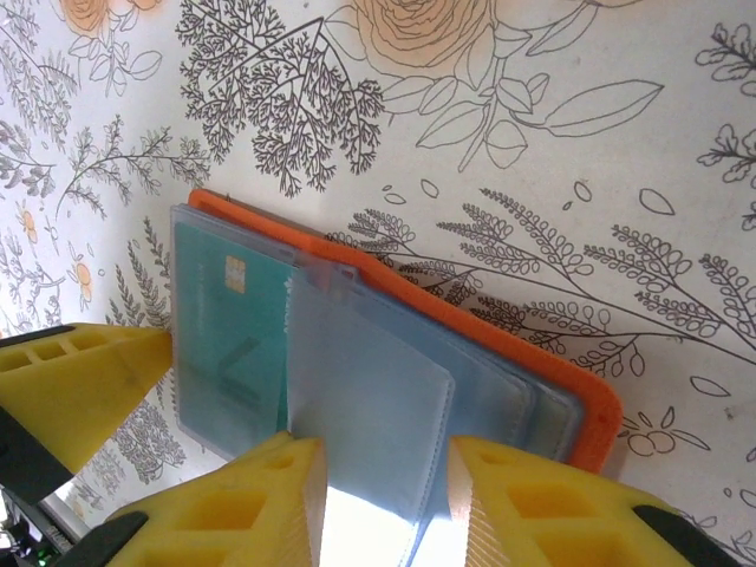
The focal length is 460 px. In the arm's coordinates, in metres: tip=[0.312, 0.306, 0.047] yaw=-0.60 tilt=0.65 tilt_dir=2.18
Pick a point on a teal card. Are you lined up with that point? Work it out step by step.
Teal card: at (230, 331)
Where the gripper would land if lowered straight down: (440, 412)
Offset right in the picture ~ -0.076 m
Offset up in the picture ~ 0.008 m
Picture right, in the arm's axes = (cos(yaw), sin(yaw)) = (cos(-0.60), sin(-0.60)) = (0.825, -0.565)
Picture up, in the arm's axes = (-sin(yaw), cos(yaw)) = (0.565, 0.825)
Move = offset right * picture right + offset up * picture up = -0.076 * (0.825, -0.565) + 0.008 * (0.565, 0.825) = (-0.058, 0.050) m
Target = tip + move = (0.312, 0.306) + (-0.058, 0.050) = (0.254, 0.356) m
Length of the move = sqrt((-0.058)**2 + 0.050**2) = 0.077 m
Lined up (within 0.02 m)? 0.077 >= 0.02, so no
